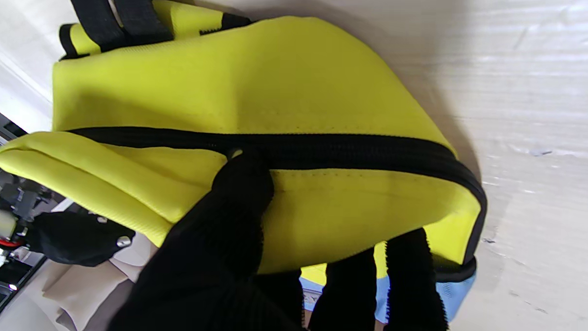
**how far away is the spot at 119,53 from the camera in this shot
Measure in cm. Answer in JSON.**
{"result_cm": 14.0}

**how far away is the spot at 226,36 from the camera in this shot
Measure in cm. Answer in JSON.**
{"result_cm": 11.1}

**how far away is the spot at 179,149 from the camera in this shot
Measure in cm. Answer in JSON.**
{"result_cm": 13.0}

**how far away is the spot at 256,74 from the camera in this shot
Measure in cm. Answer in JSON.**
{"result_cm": 11.0}

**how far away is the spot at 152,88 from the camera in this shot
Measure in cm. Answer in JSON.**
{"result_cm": 13.5}

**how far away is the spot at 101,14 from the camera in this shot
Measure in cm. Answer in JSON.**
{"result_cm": 13.9}

